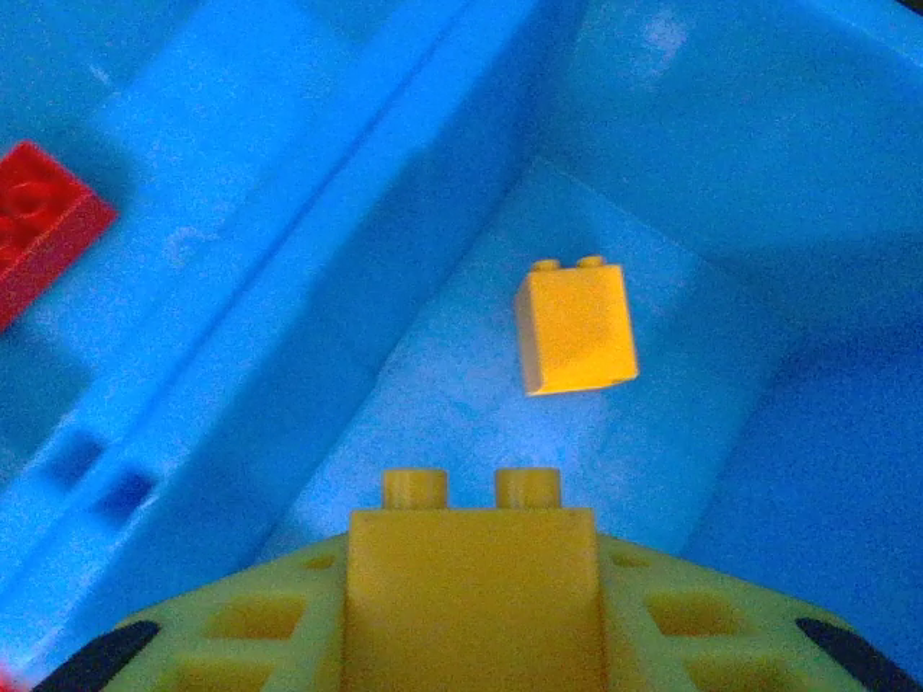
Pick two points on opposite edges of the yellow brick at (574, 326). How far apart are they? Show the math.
Actual size ≈ 4.0 cm
Edge pixels: (568, 269), (582, 389)
Size in the image = √((582 - 568)² + (389 - 269)²) = 121 px
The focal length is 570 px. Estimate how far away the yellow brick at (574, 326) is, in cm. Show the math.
Depth = focal length · actual size / size in the image = 570 · 4.0 / 121 = 18.8 cm
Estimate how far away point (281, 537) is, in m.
0.198
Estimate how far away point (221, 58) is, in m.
0.230
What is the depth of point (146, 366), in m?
0.099
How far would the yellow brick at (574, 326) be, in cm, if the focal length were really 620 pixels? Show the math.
Depth = focal length · actual size / size in the image = 620 · 4.0 / 121 = 20.5 cm
